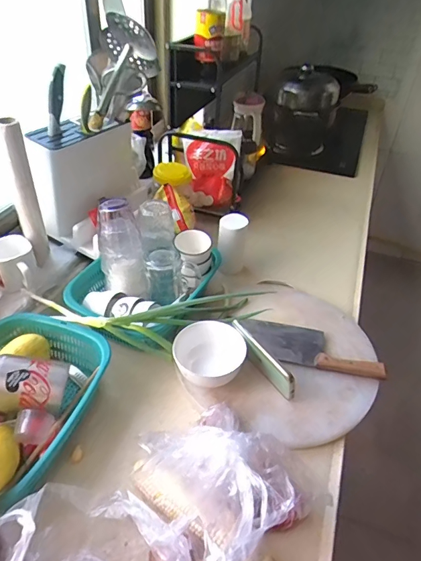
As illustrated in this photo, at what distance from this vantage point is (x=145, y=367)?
0.777 metres

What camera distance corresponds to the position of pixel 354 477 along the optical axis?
4.577 ft

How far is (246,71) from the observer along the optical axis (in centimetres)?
137.9

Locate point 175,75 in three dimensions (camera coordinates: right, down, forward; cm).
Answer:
(-8.9, -52.7, 107.2)

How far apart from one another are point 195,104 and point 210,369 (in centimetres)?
71.6

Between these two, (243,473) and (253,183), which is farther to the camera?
(253,183)

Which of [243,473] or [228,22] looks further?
[228,22]

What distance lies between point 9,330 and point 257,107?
1.035 metres

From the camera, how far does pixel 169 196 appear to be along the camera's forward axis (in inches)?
37.22

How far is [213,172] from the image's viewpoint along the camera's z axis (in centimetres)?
111.2

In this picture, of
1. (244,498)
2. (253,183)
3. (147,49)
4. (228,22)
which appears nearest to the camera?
(244,498)

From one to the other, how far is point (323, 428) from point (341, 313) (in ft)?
0.894

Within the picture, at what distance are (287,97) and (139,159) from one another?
2.280 ft

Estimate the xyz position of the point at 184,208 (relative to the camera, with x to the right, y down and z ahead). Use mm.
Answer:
(-61, -164, 955)

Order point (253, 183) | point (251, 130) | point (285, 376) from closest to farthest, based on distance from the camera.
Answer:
point (285, 376) < point (251, 130) < point (253, 183)

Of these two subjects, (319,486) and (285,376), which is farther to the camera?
(285,376)

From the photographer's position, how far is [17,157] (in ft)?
2.413

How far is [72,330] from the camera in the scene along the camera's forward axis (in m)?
0.709

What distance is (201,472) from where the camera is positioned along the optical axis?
0.488 m

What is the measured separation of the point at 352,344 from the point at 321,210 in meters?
0.773

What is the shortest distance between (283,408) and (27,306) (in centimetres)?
50.9

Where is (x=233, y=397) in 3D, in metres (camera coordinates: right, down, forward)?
(0.039, 0.196, 0.697)

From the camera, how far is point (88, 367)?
72.9cm
